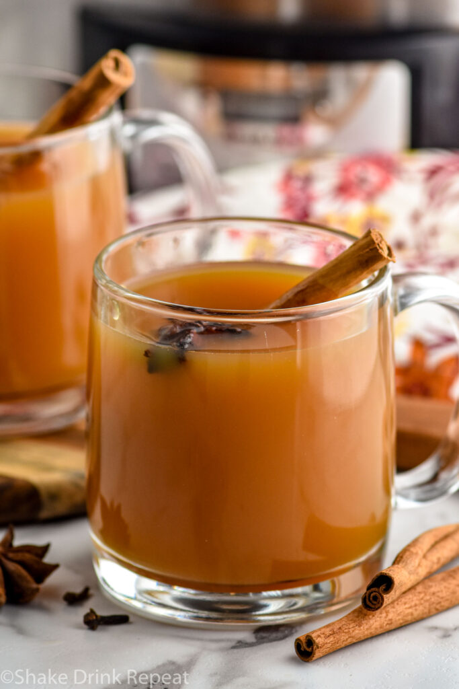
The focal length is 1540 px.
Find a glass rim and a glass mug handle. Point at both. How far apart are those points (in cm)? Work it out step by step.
Glass rim: pixel (225, 313), depth ≈ 39.9 cm
Glass mug handle: pixel (181, 151), depth ≈ 61.3 cm
Difference across the image ≈ 7.1 cm
Depth difference = 61.3 - 39.9 = 21.4 cm
Total distance = √(difference across the image² + depth difference²) = √(7.1² + 21.4²) = 22.5 cm
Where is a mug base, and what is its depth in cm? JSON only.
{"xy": [229, 602], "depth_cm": 42.5}
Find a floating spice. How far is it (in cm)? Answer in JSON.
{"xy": [181, 342], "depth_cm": 40.6}
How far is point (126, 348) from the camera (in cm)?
41.8
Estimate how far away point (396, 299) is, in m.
0.442
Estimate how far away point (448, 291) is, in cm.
44.1
